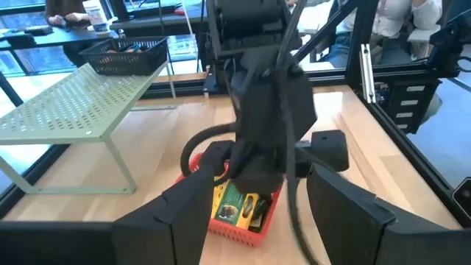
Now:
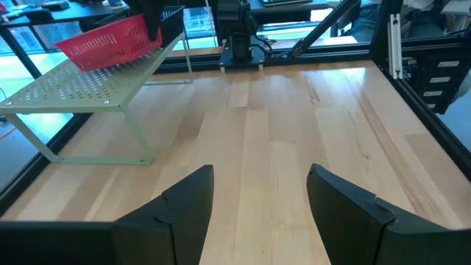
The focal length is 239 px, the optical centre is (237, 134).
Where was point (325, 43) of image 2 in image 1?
[305, 68]
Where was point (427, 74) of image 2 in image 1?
[398, 98]
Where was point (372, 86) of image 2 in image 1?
[349, 110]
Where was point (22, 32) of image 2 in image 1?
[1, 54]
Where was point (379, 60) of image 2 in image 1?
[354, 85]
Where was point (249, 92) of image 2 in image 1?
[232, 117]
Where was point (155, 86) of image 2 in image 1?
[139, 112]
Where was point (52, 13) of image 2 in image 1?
[35, 38]
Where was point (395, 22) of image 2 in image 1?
[366, 51]
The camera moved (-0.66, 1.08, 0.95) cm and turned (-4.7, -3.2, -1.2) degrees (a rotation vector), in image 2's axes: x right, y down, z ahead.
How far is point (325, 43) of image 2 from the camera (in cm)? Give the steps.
Same point in image 1: (305, 68)
Lens distortion: small
Corrected for the turn = (305, 68) rotated by (4.7, 3.2, 1.2) degrees = (323, 47)
Disparity in y = 47 − 43 = 4 px, too small to triangulate
Estimated depth ≈ 71.4 cm
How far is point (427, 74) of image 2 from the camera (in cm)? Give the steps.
Same point in image 1: (398, 98)
Lens distortion: small
Corrected for the turn = (398, 98) rotated by (4.7, 3.2, 1.2) degrees = (422, 79)
Disparity in x = 422 − 427 = -5 px, too small to triangulate
Estimated depth ≈ 63.8 cm
